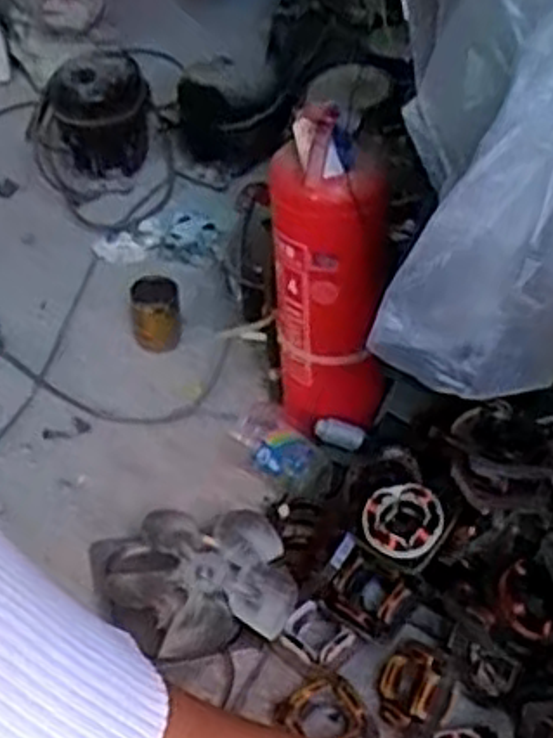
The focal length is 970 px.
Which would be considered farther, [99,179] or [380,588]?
[99,179]

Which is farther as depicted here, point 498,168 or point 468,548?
point 468,548

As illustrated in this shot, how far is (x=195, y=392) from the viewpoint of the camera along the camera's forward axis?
128.2 cm

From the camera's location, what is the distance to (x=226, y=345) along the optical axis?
1.345 meters

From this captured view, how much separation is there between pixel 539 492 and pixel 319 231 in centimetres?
33.7

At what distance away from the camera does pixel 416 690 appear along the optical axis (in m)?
0.907

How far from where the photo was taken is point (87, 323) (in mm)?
1369

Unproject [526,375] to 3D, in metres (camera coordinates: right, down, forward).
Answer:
(0.167, 0.004, 0.643)

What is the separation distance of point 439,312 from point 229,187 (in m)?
1.006

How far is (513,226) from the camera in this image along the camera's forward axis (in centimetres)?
60.3

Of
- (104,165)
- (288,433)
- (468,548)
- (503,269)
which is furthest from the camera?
(104,165)

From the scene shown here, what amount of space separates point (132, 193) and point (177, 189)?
0.256 ft

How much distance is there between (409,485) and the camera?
0.972 m

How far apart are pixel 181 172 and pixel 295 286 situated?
655 mm

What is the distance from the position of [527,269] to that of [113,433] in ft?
2.487

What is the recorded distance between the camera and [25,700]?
27.2cm

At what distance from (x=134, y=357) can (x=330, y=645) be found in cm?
52.8

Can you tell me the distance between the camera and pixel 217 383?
4.276ft

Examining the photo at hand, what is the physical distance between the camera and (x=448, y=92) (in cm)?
75.4

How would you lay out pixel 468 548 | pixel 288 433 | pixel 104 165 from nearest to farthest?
pixel 468 548 → pixel 288 433 → pixel 104 165

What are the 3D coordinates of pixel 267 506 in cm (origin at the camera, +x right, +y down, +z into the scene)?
(-1.0, 16.1, 112.6)

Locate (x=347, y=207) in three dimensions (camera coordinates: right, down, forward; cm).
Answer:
(7.1, -16.0, 96.1)
